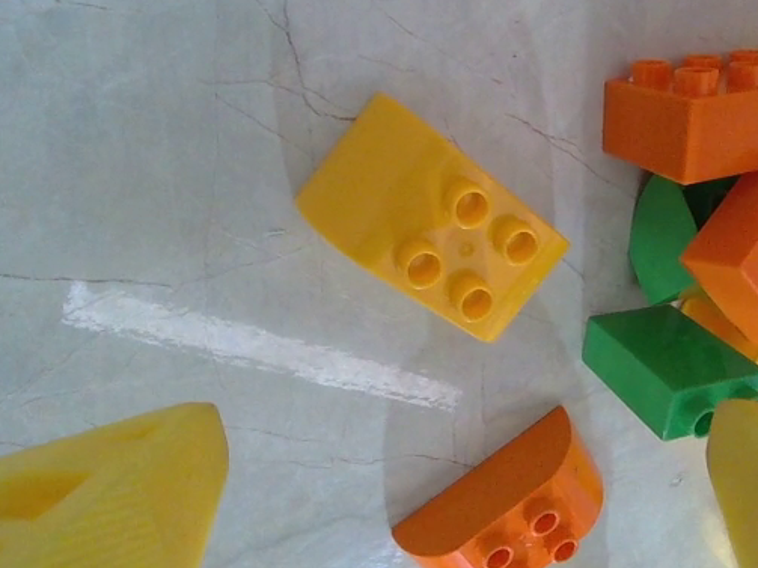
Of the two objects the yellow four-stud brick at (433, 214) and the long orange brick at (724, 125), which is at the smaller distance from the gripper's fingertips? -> yellow four-stud brick
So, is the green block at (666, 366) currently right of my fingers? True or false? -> true
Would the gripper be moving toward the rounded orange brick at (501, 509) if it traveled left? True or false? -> false
